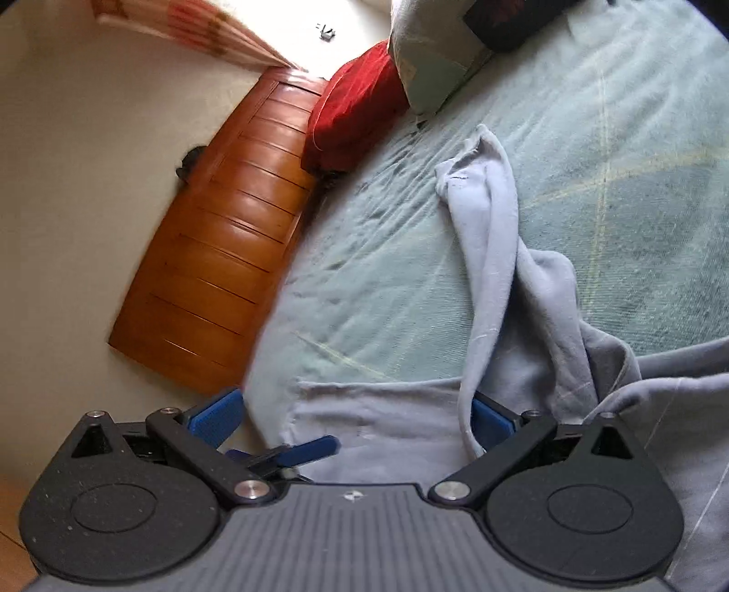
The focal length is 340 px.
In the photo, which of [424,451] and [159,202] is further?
[159,202]

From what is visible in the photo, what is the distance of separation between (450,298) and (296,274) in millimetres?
798

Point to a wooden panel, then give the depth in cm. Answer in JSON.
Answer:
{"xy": [228, 246], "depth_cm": 119.0}

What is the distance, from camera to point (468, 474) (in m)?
0.062

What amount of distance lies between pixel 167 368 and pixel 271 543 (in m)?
1.236

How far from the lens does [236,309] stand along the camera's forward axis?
3.852 feet

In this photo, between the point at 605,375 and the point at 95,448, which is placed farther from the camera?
the point at 605,375

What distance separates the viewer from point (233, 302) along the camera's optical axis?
1174 mm

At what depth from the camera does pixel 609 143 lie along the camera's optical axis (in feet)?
0.512

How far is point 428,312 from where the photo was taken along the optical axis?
0.958ft

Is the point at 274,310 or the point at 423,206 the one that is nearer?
the point at 423,206

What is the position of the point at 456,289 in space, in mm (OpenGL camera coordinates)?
(84, 19, -268)

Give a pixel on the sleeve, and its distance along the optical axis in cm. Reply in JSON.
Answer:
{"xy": [492, 255], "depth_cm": 18.9}

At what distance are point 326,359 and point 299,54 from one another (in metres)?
1.819

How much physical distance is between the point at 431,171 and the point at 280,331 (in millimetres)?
554

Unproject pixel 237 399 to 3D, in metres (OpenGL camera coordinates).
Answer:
(-0.044, -0.033, -0.121)

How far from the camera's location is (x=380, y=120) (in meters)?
0.791

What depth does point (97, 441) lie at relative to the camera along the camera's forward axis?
69 mm

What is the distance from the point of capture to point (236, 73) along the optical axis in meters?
1.309
